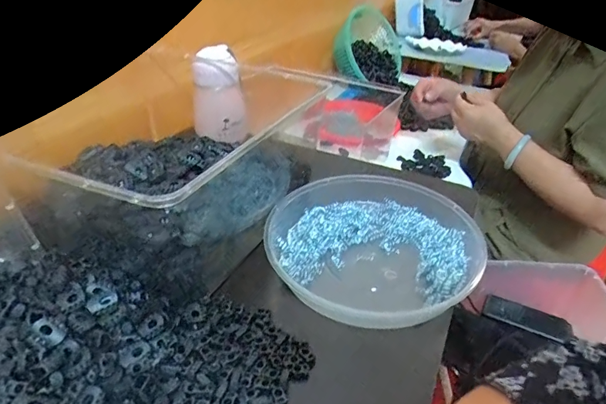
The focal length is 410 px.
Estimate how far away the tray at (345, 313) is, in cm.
46.6
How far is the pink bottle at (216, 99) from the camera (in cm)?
60.7
